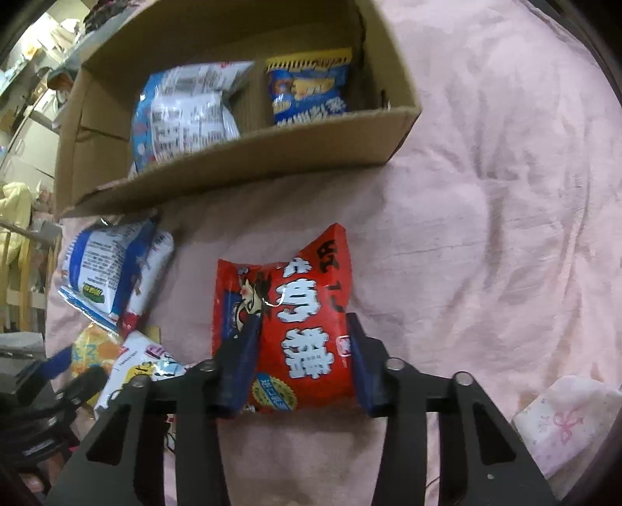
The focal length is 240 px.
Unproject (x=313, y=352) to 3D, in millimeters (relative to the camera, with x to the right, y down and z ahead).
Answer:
(5, 38, 94)

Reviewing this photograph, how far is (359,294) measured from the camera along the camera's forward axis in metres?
0.14

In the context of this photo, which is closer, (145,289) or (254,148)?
(254,148)

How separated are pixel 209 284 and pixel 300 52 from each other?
21.3 centimetres

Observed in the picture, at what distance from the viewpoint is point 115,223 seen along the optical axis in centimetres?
20.7

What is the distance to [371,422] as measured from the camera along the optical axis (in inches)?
4.45

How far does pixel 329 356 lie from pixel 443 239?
0.339 ft

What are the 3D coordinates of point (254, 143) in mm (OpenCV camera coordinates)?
(-20, -50, 94)

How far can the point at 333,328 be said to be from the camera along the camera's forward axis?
0.313ft

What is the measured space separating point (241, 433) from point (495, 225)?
0.740ft

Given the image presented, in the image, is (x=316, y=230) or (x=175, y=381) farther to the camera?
(x=316, y=230)

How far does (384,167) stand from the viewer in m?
0.16

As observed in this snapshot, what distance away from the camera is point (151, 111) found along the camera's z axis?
0.13m

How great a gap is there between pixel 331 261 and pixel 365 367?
0.158 feet

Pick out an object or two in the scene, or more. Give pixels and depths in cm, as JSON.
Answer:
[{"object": "red candy bag", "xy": [299, 323], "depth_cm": 9.9}, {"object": "light blue-and-white bag", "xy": [182, 113], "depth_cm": 14.0}, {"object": "cardboard box", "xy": [271, 155], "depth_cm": 11.6}, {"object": "pink bedspread", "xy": [485, 233], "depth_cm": 12.6}]

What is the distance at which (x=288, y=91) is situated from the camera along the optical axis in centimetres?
14.3

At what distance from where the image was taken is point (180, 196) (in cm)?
18.5

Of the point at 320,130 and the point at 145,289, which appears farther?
the point at 145,289
